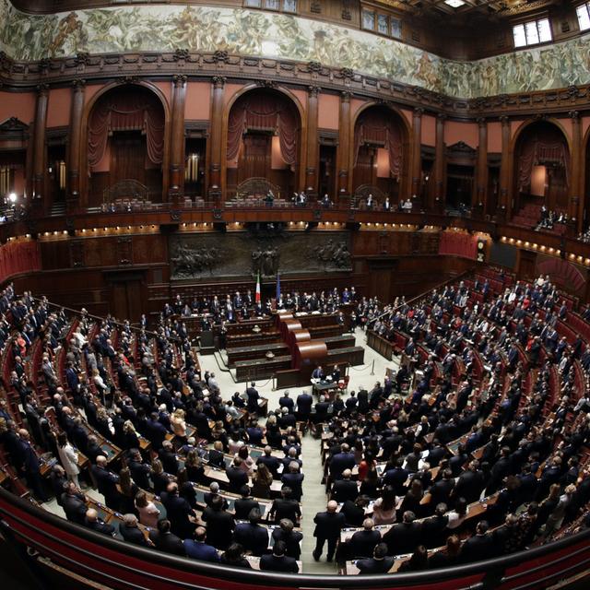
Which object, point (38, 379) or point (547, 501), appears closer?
point (547, 501)

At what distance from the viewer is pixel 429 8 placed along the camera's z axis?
77.7ft

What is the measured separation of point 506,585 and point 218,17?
75.1 feet

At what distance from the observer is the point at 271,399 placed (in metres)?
14.8

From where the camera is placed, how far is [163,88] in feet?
68.3

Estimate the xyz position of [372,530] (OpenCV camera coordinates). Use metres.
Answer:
(0.88, 2.66, 5.52)

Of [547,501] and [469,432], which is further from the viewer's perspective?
[469,432]

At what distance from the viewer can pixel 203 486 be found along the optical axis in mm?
7465

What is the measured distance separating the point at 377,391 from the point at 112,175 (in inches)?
640

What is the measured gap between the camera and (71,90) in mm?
20203

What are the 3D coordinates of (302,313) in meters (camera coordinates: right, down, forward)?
(0.31, 0.75, 19.36)

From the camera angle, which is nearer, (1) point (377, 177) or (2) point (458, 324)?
(2) point (458, 324)

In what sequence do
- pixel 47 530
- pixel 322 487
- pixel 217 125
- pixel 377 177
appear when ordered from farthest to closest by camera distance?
pixel 377 177
pixel 217 125
pixel 322 487
pixel 47 530

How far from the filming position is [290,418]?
34.1 feet

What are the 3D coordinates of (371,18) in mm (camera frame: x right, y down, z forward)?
(3697, -13262, 23531)

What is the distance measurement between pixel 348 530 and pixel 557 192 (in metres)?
23.2

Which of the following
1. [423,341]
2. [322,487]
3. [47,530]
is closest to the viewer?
[47,530]

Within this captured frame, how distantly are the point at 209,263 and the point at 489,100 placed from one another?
16.7 metres

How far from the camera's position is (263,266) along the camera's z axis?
2247cm

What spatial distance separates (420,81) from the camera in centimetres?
2512

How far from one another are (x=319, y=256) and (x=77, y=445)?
16730mm

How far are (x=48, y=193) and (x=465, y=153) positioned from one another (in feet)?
67.4

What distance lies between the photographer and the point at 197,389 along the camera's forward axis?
1196 centimetres
